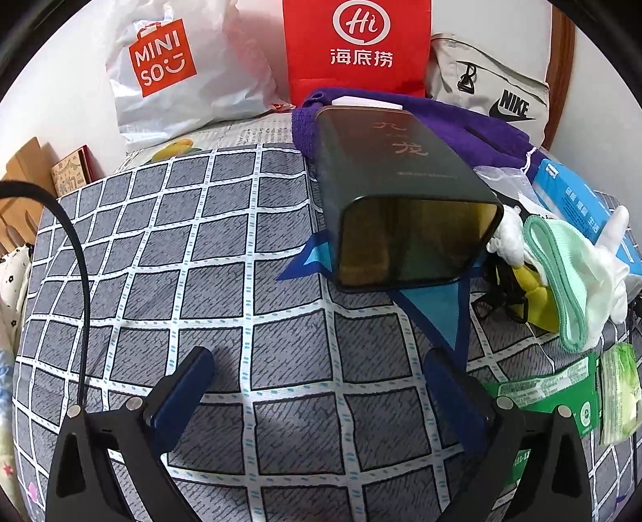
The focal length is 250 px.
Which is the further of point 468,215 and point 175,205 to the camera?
point 175,205

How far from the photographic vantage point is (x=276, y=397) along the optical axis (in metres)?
0.089

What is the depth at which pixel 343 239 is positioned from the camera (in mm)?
102

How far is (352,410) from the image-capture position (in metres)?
0.087

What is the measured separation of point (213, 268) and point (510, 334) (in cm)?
17.5

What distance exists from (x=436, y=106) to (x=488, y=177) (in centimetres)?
23.8

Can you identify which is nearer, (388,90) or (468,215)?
(468,215)

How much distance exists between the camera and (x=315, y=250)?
140mm

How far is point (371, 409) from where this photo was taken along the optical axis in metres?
0.090

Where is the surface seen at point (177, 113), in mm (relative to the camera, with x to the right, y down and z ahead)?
(-195, -207, 261)

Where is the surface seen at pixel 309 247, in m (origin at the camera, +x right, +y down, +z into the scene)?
(-0.007, -0.008, 0.143)

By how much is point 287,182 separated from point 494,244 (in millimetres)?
146

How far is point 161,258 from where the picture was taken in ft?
0.471

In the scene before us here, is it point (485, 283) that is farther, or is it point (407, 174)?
point (485, 283)

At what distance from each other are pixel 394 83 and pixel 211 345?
0.428m

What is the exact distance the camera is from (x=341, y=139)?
0.390 ft

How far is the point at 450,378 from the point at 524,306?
6.9 centimetres

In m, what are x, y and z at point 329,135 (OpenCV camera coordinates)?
(0.005, -0.069, 0.126)

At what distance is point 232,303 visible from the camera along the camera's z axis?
0.122 metres

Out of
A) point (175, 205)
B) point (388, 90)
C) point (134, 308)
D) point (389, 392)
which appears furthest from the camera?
point (388, 90)

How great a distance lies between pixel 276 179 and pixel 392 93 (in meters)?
0.287

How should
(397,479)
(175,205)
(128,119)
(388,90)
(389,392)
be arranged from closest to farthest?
(397,479) → (389,392) → (175,205) → (128,119) → (388,90)

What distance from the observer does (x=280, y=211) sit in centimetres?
16.6
